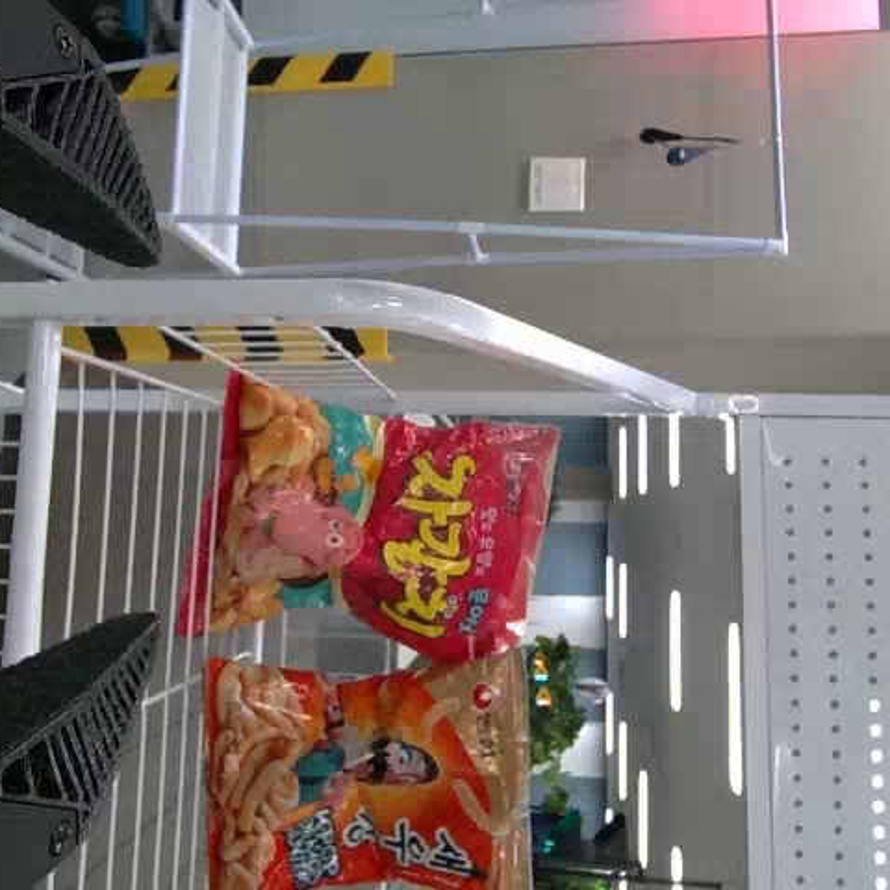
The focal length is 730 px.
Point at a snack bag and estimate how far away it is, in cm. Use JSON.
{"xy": [392, 777], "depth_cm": 44.2}
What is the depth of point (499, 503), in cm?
46.5
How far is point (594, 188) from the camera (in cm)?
156.4
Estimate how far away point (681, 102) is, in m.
1.565
